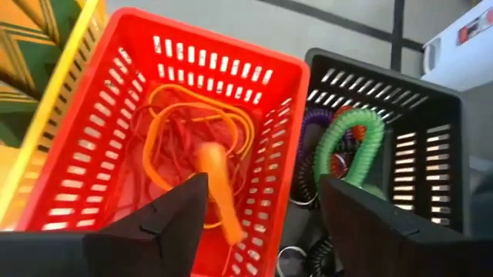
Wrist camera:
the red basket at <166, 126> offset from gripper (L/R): left 66 mm
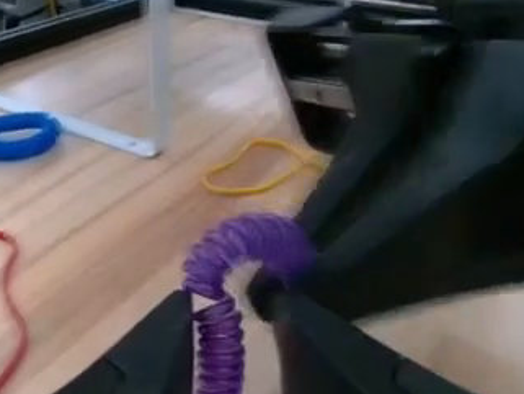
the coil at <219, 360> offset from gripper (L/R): left 4 mm
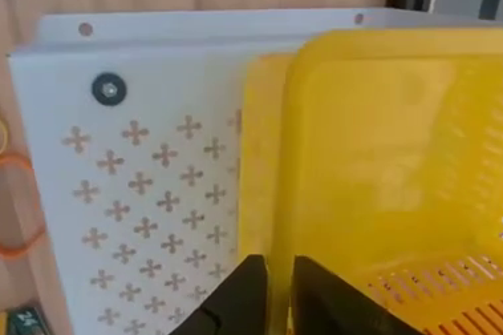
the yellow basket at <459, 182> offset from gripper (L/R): right 85 mm
